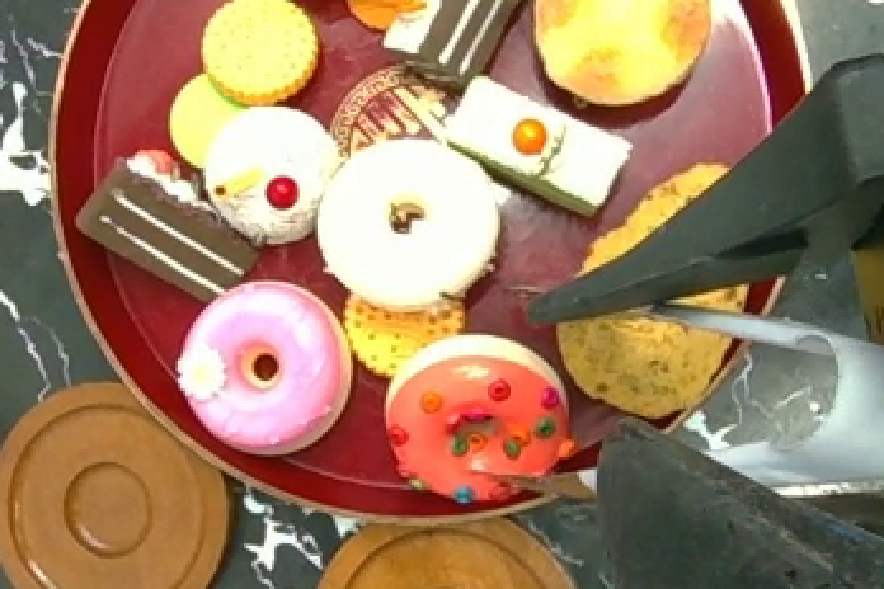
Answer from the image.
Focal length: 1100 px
**Question:** Looking at the white doughnut at (412, 196), how wide is it, in inches? Tell me briefly.
**Answer:** 2.7 inches

**Question:** i need the depth for the brown saucer at (105, 498)
Give it in inches. Answer in a sentence.
**Answer:** The brown saucer at (105, 498) sits about 18.6 inches away.

